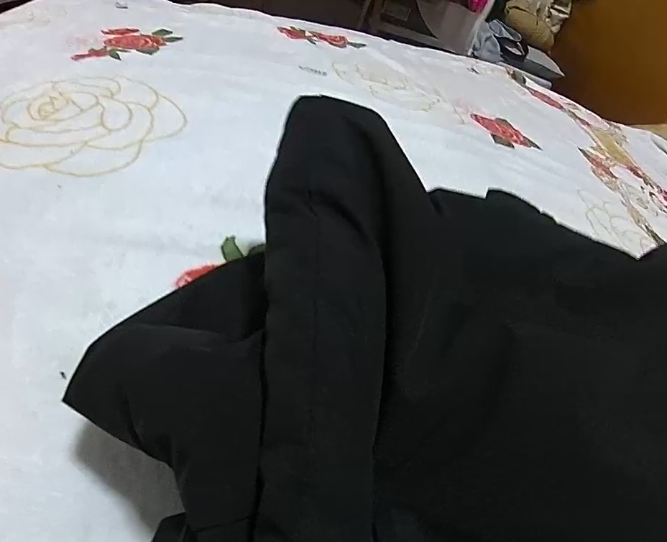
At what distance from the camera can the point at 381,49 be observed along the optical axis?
74.0 cm

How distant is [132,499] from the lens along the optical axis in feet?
0.42

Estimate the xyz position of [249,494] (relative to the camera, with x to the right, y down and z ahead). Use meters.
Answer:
(-0.017, 0.045, 0.081)

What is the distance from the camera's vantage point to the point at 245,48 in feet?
1.78

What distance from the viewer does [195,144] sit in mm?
315

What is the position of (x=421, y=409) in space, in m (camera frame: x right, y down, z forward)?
(0.028, 0.042, 0.130)

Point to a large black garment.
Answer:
[542, 371]

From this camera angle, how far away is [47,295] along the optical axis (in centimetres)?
18.2

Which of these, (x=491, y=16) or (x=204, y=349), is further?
(x=491, y=16)

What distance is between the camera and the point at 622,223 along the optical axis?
0.47 metres

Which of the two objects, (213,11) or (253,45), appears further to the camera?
(213,11)

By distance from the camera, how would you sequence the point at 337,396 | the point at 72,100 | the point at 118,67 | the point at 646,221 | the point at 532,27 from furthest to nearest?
1. the point at 532,27
2. the point at 646,221
3. the point at 118,67
4. the point at 72,100
5. the point at 337,396

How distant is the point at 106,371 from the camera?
107 mm

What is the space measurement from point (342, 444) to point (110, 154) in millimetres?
280

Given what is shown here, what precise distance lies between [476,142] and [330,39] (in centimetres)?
36.5

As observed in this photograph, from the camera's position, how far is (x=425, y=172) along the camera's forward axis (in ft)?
1.23

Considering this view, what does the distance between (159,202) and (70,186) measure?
0.06 meters

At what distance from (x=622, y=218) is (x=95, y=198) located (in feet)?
1.88
